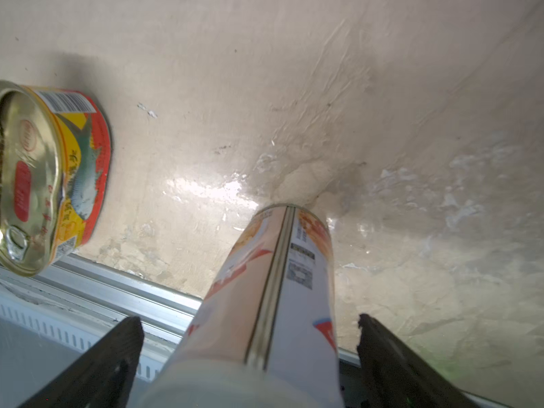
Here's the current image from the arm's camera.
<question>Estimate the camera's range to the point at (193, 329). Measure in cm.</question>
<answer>7.3 centimetres</answer>
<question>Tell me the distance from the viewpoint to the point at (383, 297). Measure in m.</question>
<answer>0.175 metres</answer>
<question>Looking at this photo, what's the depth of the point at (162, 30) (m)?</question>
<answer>0.140 metres</answer>
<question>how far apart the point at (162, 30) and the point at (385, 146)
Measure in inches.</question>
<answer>6.1 inches</answer>
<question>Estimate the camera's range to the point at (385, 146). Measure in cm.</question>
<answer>14.3 centimetres</answer>
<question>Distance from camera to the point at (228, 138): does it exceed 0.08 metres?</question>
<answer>Yes</answer>
